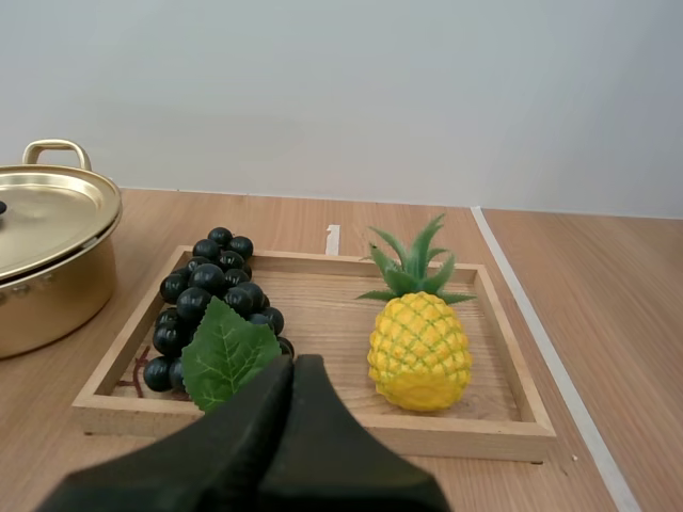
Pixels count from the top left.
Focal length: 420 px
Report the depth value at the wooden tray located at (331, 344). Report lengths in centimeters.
Approximately 28.9 cm.
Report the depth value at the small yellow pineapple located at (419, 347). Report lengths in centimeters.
Approximately 21.7 cm.
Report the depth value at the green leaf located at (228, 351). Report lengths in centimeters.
Approximately 22.0 cm.
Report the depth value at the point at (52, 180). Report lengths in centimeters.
Approximately 33.4 cm.
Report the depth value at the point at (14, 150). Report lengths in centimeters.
Approximately 46.5 cm.
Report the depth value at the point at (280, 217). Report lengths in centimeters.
Approximately 45.0 cm.
